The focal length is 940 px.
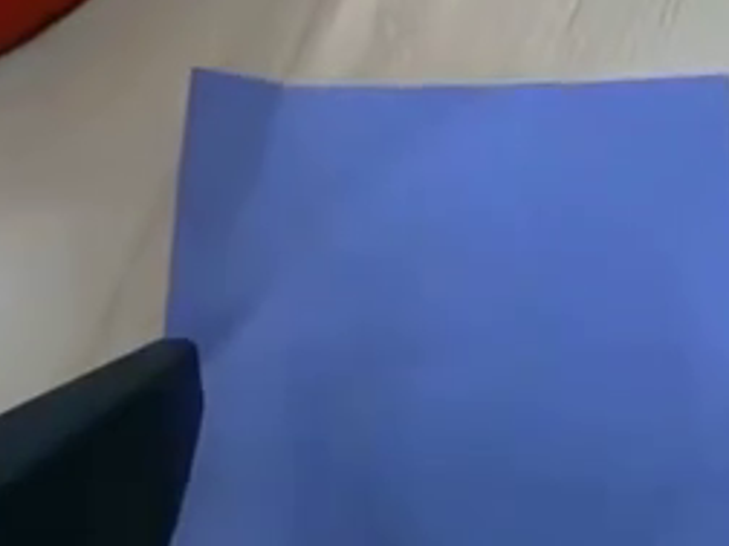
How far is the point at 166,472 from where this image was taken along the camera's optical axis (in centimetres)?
10.1

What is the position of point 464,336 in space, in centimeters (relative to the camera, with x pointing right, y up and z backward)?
(1.4, -0.8, -12.4)

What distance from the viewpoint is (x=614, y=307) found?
0.400ft

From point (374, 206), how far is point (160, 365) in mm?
41

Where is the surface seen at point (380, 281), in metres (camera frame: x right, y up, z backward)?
(0.003, -0.001, -0.127)

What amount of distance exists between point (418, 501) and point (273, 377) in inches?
0.99

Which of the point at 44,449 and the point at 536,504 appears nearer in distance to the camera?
the point at 44,449

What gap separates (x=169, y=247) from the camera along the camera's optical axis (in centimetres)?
13.5

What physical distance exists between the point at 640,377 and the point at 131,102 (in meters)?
0.08

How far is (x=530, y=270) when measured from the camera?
0.12 m

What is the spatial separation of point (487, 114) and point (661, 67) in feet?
0.09

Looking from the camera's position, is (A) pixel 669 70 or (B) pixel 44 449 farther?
(A) pixel 669 70

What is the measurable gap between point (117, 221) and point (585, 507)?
0.07 metres

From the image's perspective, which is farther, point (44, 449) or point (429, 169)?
point (429, 169)

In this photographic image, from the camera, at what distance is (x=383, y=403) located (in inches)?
4.89

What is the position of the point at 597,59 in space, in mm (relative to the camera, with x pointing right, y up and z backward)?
(34, 31, -133)

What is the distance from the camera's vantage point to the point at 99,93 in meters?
0.14

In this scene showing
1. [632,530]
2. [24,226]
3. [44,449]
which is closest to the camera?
[44,449]

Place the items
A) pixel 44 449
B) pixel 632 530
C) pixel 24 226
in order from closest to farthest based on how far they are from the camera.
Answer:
pixel 44 449
pixel 632 530
pixel 24 226

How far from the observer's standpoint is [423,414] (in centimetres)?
12.3

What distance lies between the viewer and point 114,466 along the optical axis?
89mm

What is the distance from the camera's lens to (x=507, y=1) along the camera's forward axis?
137 millimetres
